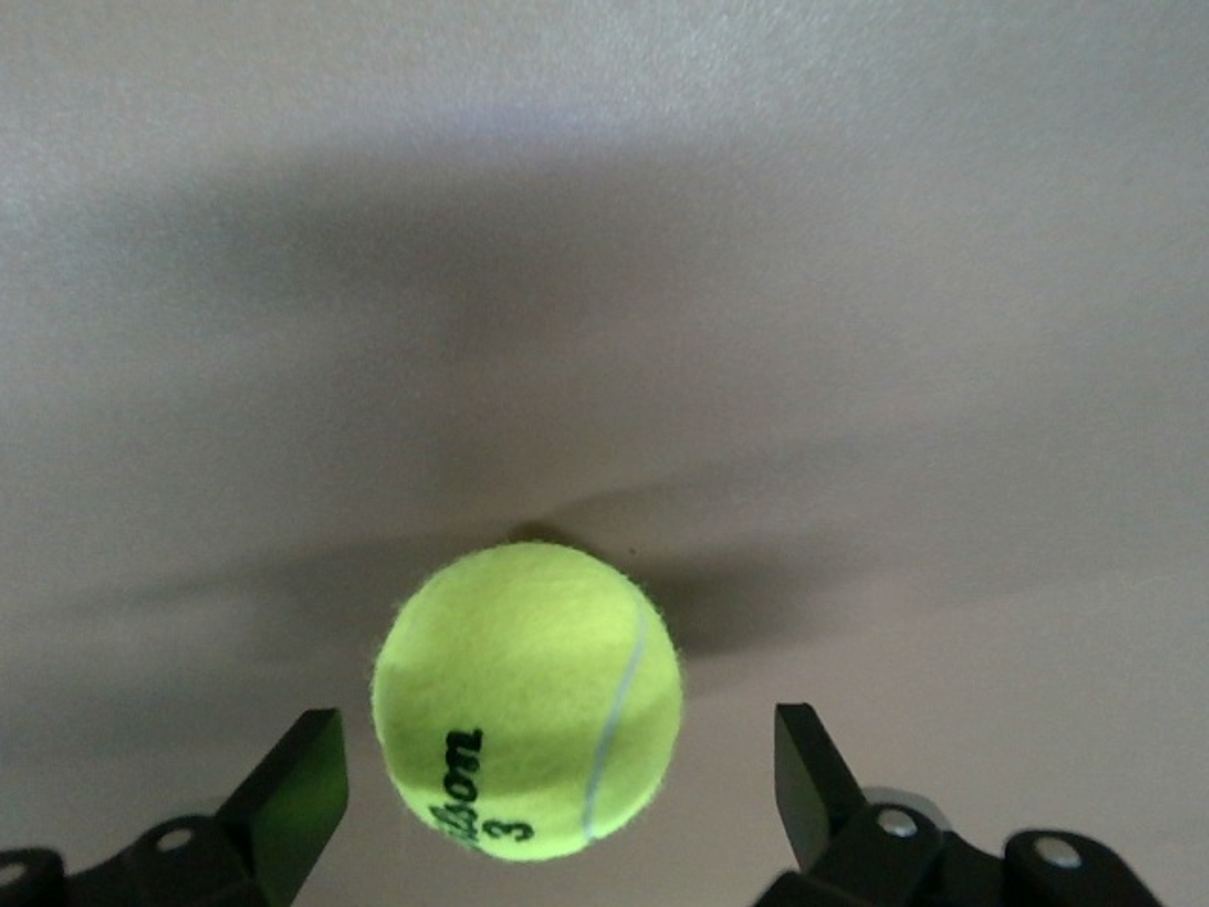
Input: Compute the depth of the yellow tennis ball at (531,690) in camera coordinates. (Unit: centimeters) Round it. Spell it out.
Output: Fourteen centimetres.
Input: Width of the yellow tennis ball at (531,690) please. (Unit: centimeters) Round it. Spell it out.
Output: Seven centimetres.
